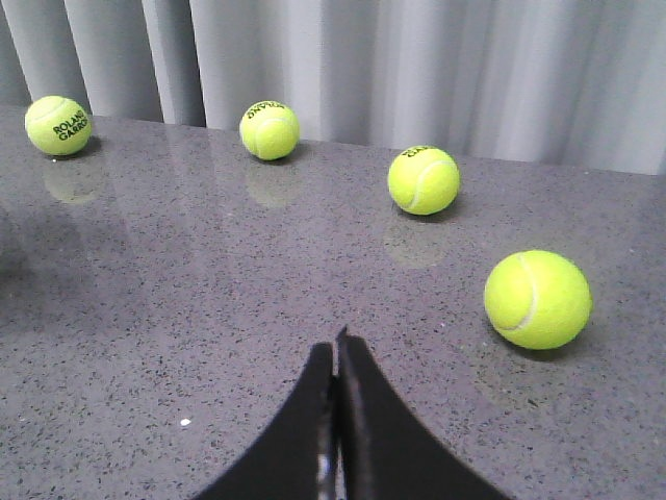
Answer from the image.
Say whether point (481, 263) is located less than 21 cm from the camera that shot this. Return a boolean. Answer: false
Find the distance between point (650, 264) and the camera. [cm] Just the number. Answer: 43.6
Distance of point (481, 263) relative to point (457, 421)? [cm] Just the number. Answer: 16.8
